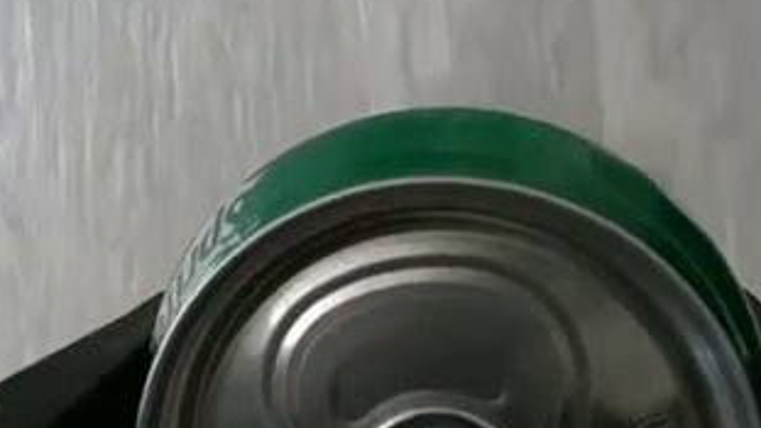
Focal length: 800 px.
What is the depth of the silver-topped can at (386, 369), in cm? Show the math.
Real size ≈ 5.6 cm
Endpoints: (152, 369), (749, 369)
Size in pixels = 749 - 152 = 597 px
Depth = focal length · real size / size in pixels = 800 · 5.6 / 597 = 7.5 cm
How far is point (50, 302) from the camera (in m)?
0.217
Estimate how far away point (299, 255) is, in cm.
7.5
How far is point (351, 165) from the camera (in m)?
0.077
